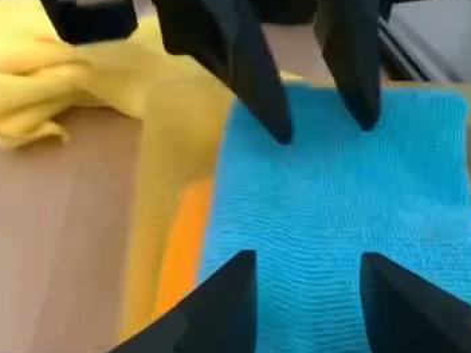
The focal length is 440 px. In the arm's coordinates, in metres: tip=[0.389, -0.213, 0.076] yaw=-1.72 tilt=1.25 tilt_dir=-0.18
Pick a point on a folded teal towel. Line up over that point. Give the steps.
Folded teal towel: at (357, 224)
Going straight down, the gripper lands at: (300, 328)
Gap right in the image ≈ 0.021 m
Gap up in the image ≈ 0.041 m
Image right, in the arm's axes = (cos(yaw), sin(yaw)) = (cos(-1.72), sin(-1.72)) = (-0.149, -0.989)
Image up, in the arm's axes = (-sin(yaw), cos(yaw)) = (0.989, -0.149)
Move = gap right · image right + gap up · image up = 0.021 · (-0.149, -0.989) + 0.041 · (0.989, -0.149) = (0.037, -0.027) m
Goal = tip + move = (0.389, -0.213) + (0.037, -0.027) = (0.426, -0.240) m
Distance to move = √(0.037² + (-0.027)²) = 0.046 m
Lined up to begin with (within 0.02 m)? 0.046 ≥ 0.02, so no
